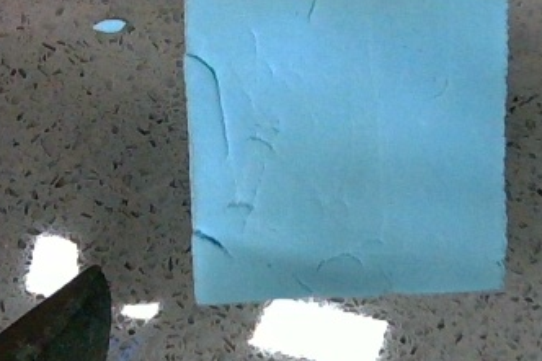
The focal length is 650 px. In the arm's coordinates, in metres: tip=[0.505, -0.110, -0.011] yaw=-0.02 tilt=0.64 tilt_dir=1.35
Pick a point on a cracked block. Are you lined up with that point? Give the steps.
Cracked block: pixel (348, 162)
Where the gripper would land if lowered vertically: (352, 284)
Error right in the picture ≈ -0.002 m
Error up in the picture ≈ 0.023 m
Picture right, in the arm's axes = (cos(yaw), sin(yaw)) = (cos(-0.02), sin(-0.02)) = (1.000, -0.020)
Picture up, in the arm's axes = (-sin(yaw), cos(yaw)) = (0.020, 1.000)
Move = error right × picture right + error up × picture up = -0.002 × (1.000, -0.020) + 0.023 × (0.020, 1.000) = (-0.002, 0.023) m
Target = tip + move = (0.505, -0.110) + (-0.002, 0.023) = (0.503, -0.087) m
Length of the move = √((-0.002)² + 0.023²) = 0.023 m
Lined up (within 0.02 m)? 0.023 ≥ 0.02, so no
